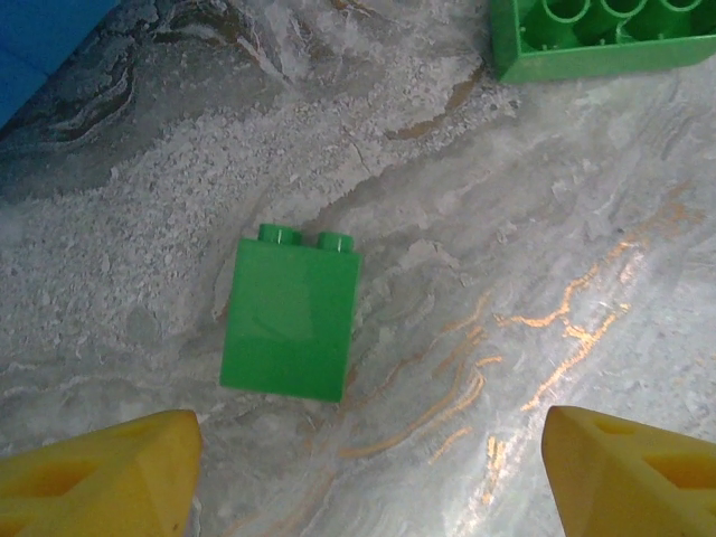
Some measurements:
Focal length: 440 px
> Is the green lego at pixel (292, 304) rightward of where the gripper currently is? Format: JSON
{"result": false}
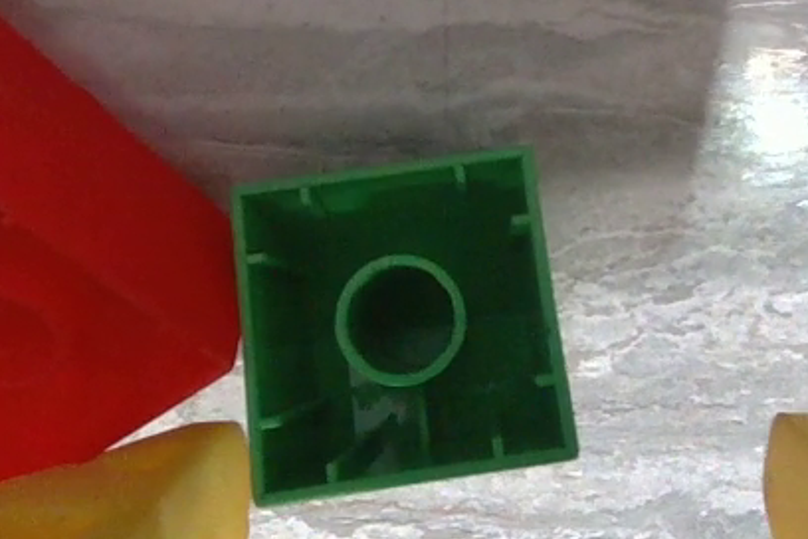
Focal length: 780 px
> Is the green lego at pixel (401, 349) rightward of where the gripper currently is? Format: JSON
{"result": false}
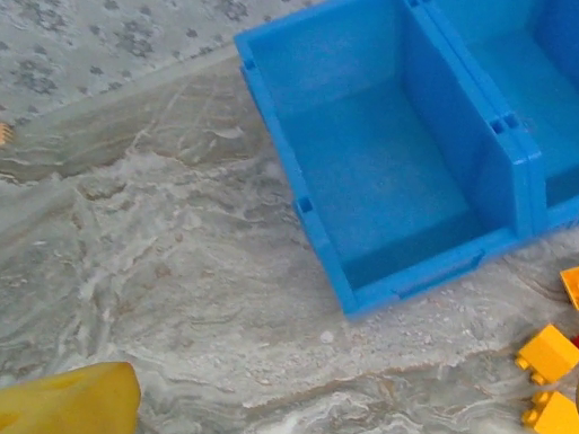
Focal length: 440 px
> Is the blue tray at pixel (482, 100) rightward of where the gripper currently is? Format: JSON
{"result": true}
